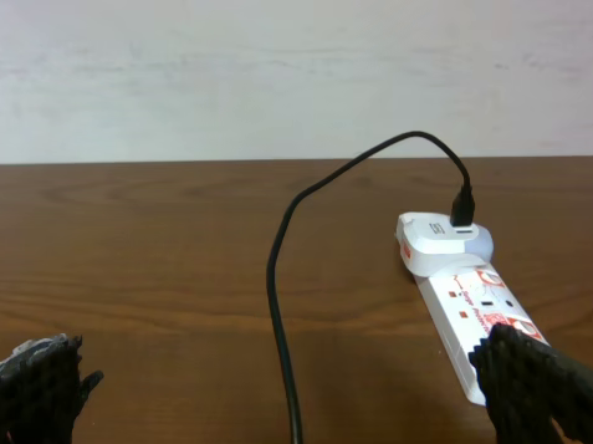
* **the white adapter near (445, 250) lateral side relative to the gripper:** right
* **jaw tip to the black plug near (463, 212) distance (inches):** 11
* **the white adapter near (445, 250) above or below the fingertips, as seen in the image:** above
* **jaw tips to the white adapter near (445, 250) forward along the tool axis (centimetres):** 22
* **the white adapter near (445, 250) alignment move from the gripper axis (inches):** right: 6; down: 3
